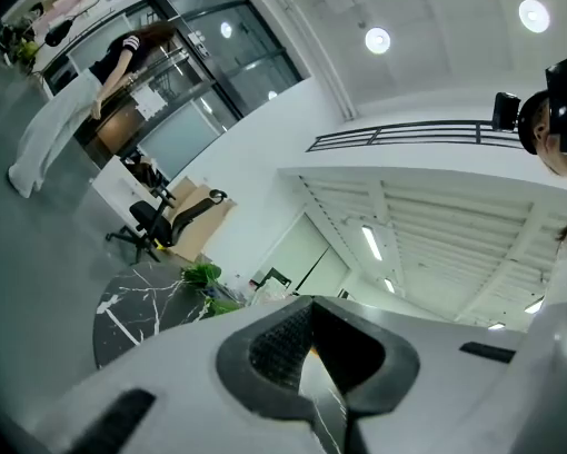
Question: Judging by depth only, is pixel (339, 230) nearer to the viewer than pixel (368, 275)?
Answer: Yep

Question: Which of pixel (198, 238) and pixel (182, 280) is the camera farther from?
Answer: Pixel (198, 238) is deeper.

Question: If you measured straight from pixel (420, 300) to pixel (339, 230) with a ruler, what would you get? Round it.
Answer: Straight line: 344 centimeters.

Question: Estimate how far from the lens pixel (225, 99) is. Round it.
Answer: About 277 centimeters from the camera.

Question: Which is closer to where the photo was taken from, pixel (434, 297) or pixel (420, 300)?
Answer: The closer one is pixel (434, 297).

